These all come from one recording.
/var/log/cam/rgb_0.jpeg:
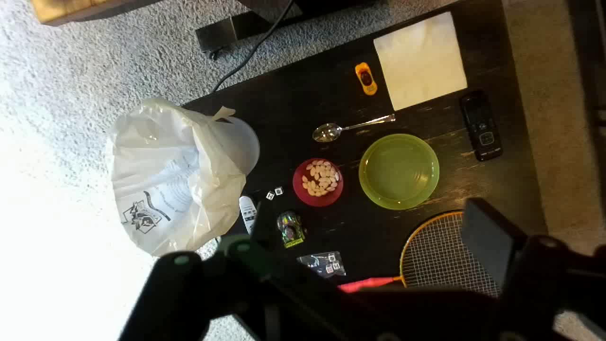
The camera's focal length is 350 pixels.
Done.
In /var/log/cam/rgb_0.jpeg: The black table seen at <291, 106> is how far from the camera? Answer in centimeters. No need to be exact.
83
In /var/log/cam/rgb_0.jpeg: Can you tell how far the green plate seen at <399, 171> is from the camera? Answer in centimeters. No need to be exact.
83
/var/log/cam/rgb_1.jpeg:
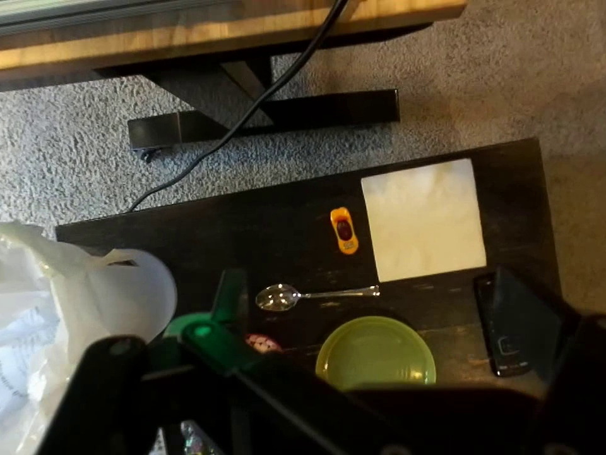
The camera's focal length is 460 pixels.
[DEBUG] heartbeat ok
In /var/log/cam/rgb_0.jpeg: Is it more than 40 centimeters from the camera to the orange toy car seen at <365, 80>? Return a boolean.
True
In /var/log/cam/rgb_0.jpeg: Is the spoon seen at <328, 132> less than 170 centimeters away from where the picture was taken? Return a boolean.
True
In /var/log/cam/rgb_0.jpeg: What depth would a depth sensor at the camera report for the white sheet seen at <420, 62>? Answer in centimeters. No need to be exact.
77
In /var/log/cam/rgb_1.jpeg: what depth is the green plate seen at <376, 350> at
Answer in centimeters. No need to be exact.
74
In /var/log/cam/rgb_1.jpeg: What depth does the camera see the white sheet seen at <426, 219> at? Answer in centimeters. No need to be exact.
72
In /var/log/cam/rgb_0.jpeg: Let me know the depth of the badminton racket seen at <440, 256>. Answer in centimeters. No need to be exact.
85
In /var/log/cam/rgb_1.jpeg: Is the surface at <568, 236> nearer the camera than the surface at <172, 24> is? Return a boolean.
False
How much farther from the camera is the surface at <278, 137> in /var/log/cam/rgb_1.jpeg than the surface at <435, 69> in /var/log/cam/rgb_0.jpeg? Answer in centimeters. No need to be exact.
41
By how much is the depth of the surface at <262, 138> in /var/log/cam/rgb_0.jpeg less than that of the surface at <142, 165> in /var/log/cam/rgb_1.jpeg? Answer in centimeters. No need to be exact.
34
